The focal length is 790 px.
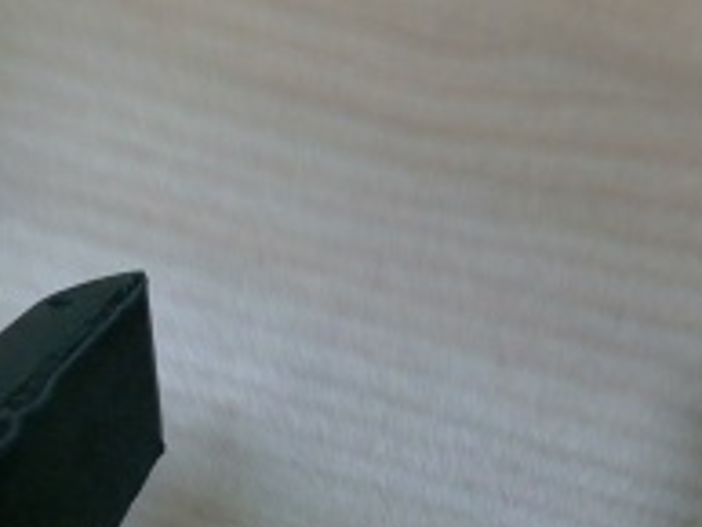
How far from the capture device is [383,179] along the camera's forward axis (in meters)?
0.133

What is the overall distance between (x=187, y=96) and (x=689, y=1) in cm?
9.7

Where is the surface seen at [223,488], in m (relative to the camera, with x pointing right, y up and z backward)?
(-0.017, -0.032, -0.113)

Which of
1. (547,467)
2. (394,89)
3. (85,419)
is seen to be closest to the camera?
(85,419)

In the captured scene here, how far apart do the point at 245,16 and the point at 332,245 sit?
0.053 meters

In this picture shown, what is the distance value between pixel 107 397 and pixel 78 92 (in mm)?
82

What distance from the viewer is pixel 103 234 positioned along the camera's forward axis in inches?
5.23

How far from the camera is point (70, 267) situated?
5.14 inches

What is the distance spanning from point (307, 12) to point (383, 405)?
7.8 cm

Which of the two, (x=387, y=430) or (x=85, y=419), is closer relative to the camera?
(x=85, y=419)

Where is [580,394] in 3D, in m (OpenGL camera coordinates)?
(0.034, -0.019, -0.115)

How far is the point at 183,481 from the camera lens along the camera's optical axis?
0.114 meters

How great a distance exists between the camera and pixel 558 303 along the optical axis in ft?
0.398

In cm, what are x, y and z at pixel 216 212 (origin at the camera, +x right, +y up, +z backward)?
(-2.2, 0.8, -13.3)

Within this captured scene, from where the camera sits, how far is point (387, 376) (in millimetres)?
118

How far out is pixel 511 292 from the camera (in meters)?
0.123

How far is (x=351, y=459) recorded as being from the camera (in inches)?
4.46

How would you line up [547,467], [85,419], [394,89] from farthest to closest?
[394,89]
[547,467]
[85,419]

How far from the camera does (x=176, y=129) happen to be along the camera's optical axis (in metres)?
0.141

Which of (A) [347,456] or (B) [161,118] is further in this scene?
(B) [161,118]

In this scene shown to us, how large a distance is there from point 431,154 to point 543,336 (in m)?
0.037

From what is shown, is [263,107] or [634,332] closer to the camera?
[634,332]

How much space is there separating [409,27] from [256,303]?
0.061m
